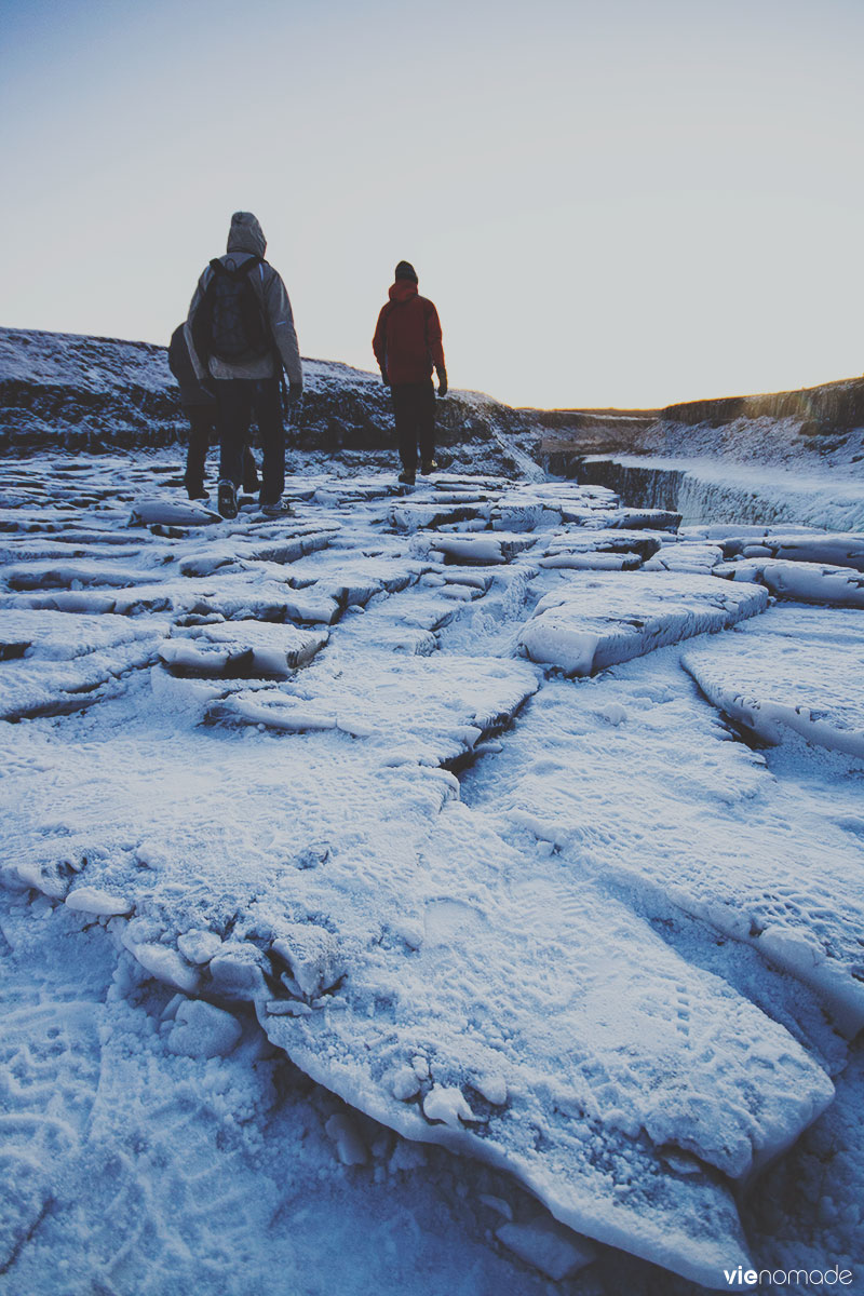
The person in gray jacket near [245, 356]: how wide? 2.0 ft
For my lab report, what is the width of the dark trousers near [238, 430]? 1.3 ft
Sanity check: how long is the person in gray jacket near [245, 356] really? 5.6 ft
